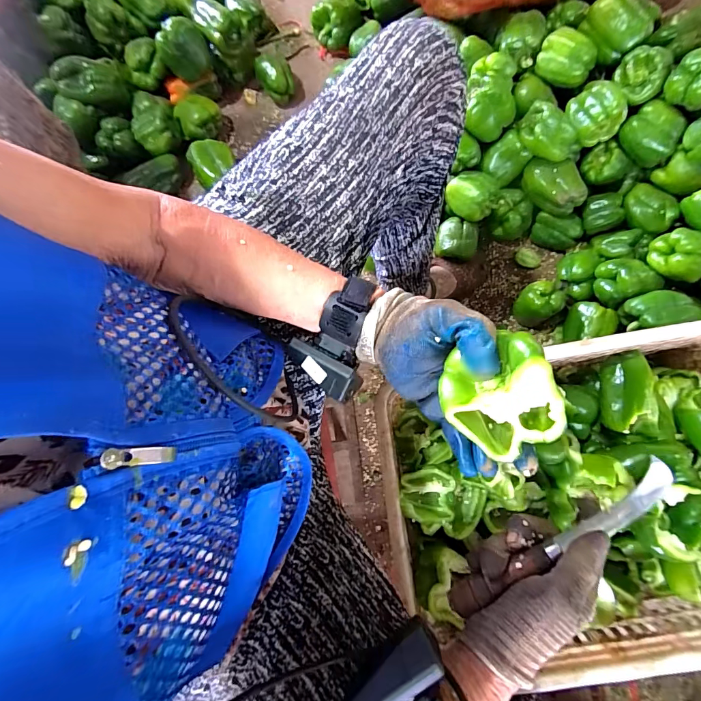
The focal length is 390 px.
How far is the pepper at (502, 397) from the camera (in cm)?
29.2
